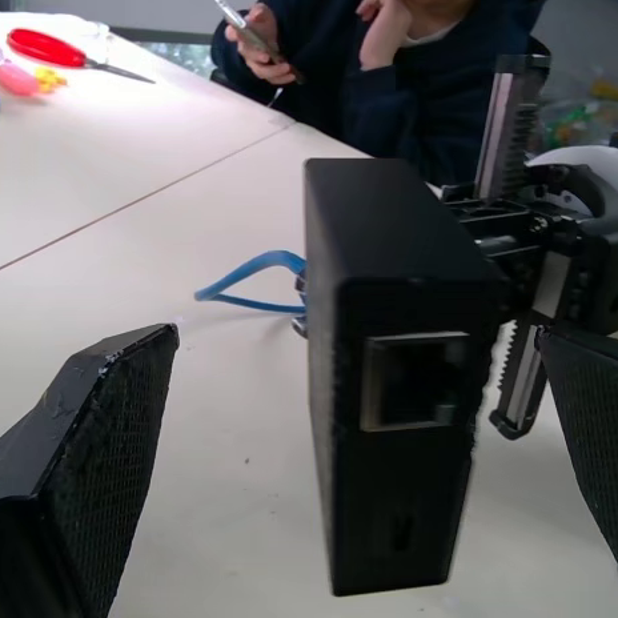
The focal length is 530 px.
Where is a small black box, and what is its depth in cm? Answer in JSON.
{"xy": [404, 291], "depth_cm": 7.9}
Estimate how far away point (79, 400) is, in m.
0.07
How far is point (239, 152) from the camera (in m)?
0.54
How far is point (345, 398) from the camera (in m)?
0.08
